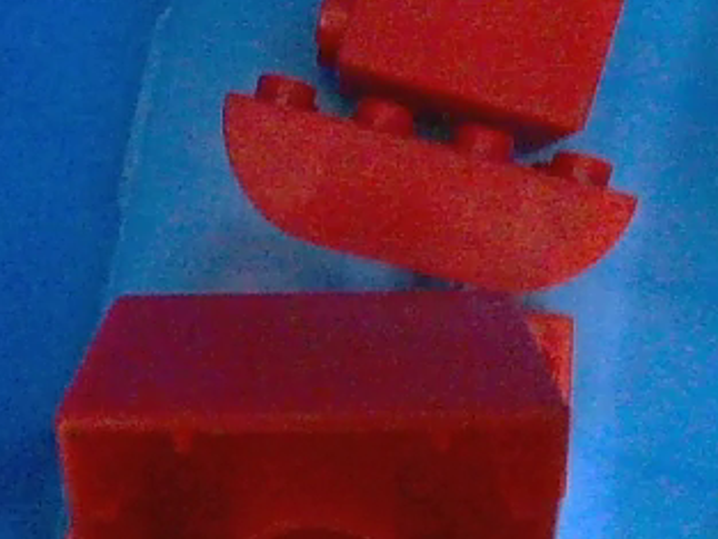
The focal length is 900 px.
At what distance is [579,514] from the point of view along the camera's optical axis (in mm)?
170

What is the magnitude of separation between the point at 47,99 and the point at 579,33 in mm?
77

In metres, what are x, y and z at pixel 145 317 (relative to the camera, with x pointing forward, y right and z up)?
(0.067, -0.016, -0.004)

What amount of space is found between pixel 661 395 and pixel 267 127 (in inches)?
3.53

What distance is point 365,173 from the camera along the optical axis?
13.7 cm

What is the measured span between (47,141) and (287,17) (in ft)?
0.203

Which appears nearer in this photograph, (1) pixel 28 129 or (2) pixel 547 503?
(2) pixel 547 503

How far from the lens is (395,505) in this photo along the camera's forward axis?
56 millimetres

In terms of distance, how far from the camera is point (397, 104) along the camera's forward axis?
14.3cm

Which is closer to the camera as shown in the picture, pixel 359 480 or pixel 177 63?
pixel 359 480

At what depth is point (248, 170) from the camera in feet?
0.453

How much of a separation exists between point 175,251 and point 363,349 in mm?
109

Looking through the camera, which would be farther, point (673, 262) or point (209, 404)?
point (673, 262)

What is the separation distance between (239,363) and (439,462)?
1.5cm

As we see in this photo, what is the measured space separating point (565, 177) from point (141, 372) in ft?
0.305

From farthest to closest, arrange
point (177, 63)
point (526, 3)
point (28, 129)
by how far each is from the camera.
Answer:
point (177, 63)
point (526, 3)
point (28, 129)

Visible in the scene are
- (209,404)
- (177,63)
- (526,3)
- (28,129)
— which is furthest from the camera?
(177,63)

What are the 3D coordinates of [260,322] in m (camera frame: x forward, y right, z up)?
(0.067, -0.007, -0.004)

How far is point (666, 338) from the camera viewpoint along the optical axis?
0.555 ft

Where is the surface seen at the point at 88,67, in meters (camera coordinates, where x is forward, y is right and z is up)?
(0.130, -0.039, 0.029)

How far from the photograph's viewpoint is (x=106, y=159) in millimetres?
149

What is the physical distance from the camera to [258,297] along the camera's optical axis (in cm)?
7.1

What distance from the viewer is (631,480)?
170 mm
